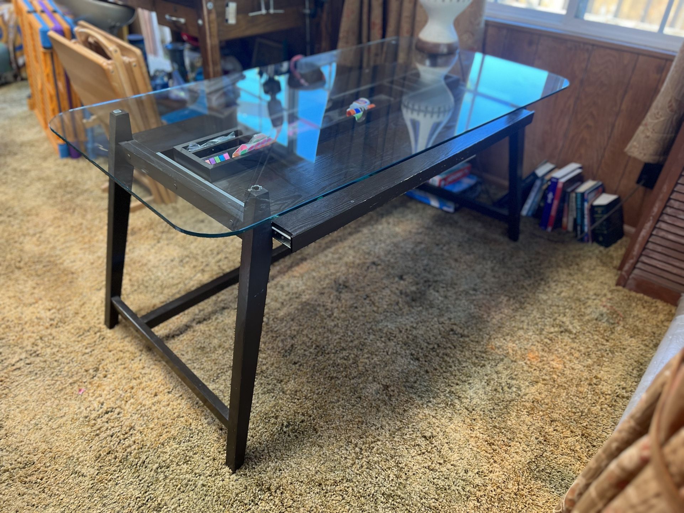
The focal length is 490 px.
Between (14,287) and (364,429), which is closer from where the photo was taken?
(364,429)

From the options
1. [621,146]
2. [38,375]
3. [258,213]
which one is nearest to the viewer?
[258,213]

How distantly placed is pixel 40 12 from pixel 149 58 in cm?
141

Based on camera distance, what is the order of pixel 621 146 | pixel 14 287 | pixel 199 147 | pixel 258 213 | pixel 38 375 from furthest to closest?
pixel 621 146 → pixel 14 287 → pixel 38 375 → pixel 199 147 → pixel 258 213

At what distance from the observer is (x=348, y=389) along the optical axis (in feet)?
4.39

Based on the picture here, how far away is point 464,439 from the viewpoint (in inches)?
48.3

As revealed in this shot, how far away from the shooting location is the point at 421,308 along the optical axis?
1.62m

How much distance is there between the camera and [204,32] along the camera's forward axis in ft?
6.44

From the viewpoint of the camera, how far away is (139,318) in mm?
1369

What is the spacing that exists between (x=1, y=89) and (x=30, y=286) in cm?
226

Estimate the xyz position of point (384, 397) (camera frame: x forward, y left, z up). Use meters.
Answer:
(1.32, -0.12, -0.38)

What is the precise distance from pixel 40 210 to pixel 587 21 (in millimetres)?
2329

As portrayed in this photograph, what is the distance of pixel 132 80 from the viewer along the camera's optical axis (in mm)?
1791

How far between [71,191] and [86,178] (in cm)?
12

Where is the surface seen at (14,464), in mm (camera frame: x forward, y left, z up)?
(1134, 761, -484)

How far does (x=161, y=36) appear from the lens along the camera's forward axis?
3443 millimetres

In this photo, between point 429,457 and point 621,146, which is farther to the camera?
point 621,146

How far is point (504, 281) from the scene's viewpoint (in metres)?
1.76

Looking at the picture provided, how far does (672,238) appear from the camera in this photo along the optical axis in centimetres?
157

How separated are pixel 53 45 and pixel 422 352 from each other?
1.87m

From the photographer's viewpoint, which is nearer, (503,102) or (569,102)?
(503,102)

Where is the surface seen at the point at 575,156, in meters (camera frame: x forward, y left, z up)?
(2.07, -0.99, 0.42)

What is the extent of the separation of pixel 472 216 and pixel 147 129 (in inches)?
55.0
